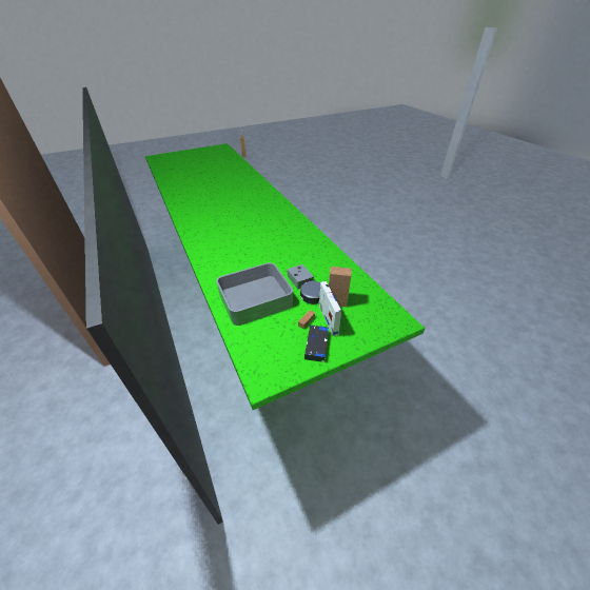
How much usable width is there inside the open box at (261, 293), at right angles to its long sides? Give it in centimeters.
17.2 centimetres

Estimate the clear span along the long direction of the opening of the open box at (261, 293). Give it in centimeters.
19.7 centimetres

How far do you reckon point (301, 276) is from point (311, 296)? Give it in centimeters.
10.5 centimetres

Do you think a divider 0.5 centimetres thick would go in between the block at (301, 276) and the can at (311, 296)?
yes

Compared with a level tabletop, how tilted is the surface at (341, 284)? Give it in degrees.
90°

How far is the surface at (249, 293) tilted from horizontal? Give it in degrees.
0°

